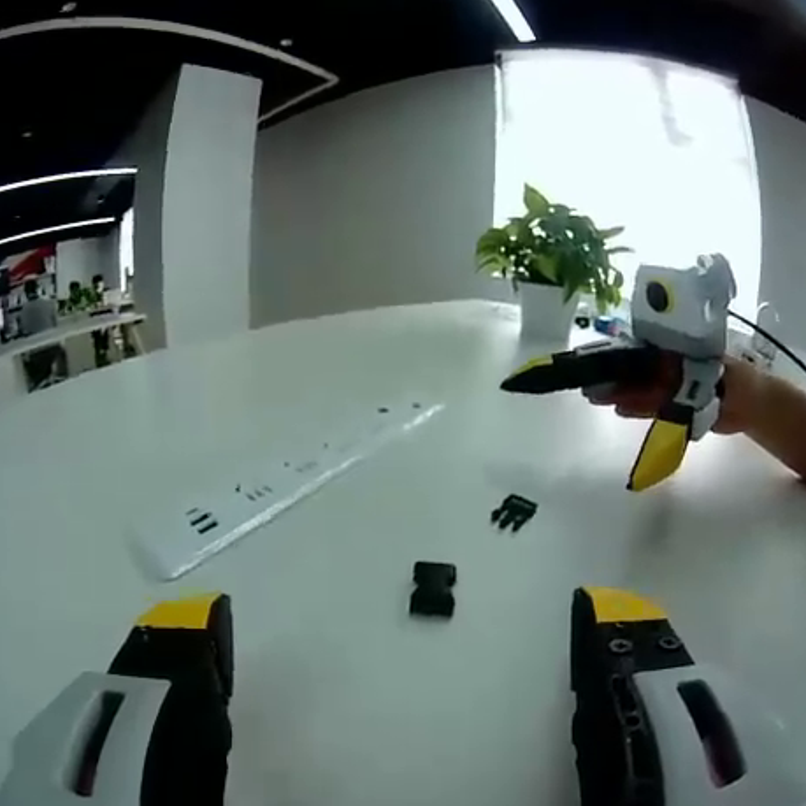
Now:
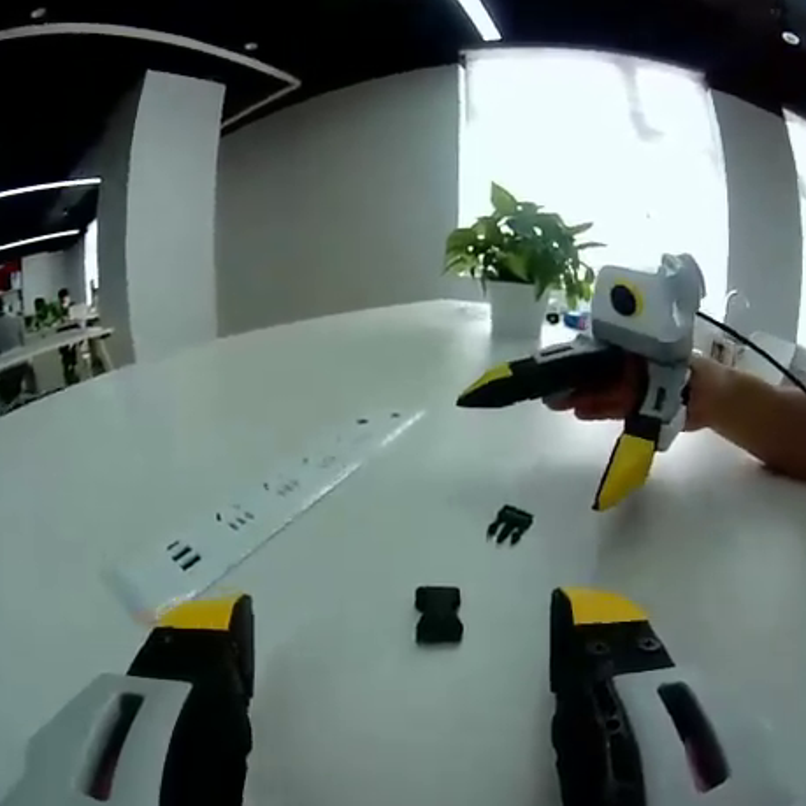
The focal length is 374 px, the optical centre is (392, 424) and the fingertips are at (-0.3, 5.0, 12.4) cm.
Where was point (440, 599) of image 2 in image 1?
[436, 574]
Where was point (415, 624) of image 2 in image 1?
[409, 595]
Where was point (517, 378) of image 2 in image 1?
[558, 368]
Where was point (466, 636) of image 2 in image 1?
[458, 611]
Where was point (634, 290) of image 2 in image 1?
[668, 287]
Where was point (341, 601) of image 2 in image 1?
[344, 571]
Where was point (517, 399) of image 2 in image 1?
[557, 388]
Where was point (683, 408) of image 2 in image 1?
[717, 400]
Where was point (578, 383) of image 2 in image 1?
[619, 377]
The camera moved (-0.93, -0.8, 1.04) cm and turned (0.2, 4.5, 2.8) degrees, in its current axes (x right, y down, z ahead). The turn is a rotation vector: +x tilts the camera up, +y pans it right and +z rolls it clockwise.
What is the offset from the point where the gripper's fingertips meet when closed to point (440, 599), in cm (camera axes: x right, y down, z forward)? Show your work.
Same point in image 1: (436, 574)
Lens distortion: too large to triangulate
Depth by eye ≈ 15.4 cm
Right of the camera ≈ 2.1 cm
Down from the camera ≈ 7.9 cm
Offset = (right, down, depth) − fingertips = (2.1, 7.9, 15.4) − (-0.3, 5.0, 12.4) = (2.4, 2.9, 3.0) cm
Would closing now pinch that exact spot? no
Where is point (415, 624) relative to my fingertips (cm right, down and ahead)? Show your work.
Same point in image 1: (409, 595)
Lens distortion: too large to triangulate
Depth by eye ≈ 14.7 cm
Right of the camera ≈ 1.0 cm
Down from the camera ≈ 8.8 cm
Offset = (right, down, depth) − fingertips = (1.0, 8.8, 14.7) − (-0.3, 5.0, 12.4) = (1.3, 3.8, 2.3) cm
Would closing now pinch that exact spot? no
